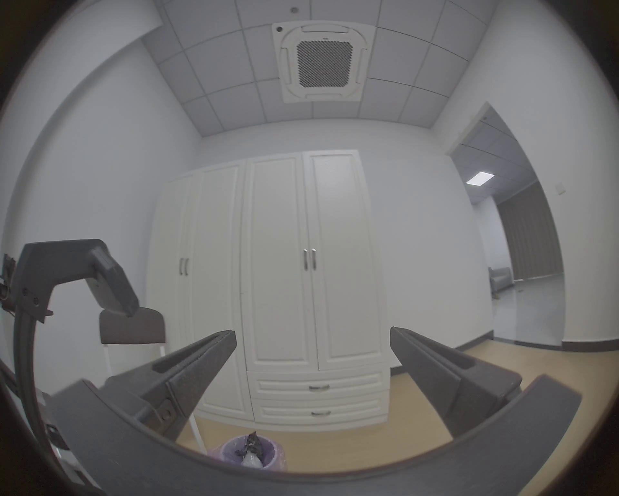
Question: Compute the depth of pixel (236, 389) in camera coordinates.
Answer: 74 cm

Question: From the camera, how far is pixel (181, 210)?
Answer: 99 cm

Question: What is the depth value of pixel (266, 199)?
Answer: 98 cm

Question: Work out how far pixel (236, 389) is from pixel (266, 199).
Answer: 116 cm

